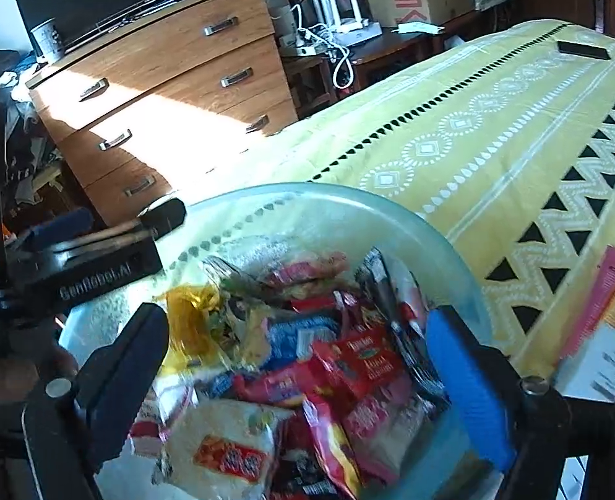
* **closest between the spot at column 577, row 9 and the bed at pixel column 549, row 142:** the bed at pixel column 549, row 142
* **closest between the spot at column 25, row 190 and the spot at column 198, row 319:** the spot at column 198, row 319
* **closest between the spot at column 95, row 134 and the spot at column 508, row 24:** the spot at column 95, row 134
